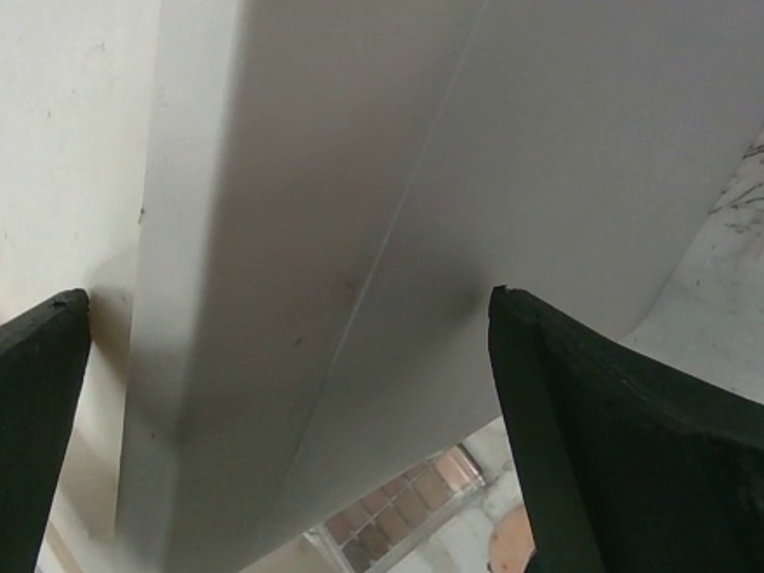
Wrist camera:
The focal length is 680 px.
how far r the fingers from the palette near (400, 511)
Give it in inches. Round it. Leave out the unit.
12

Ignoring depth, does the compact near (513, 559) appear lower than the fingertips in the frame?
yes

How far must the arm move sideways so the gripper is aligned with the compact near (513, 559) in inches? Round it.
right by 4

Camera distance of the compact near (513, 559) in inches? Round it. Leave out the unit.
13

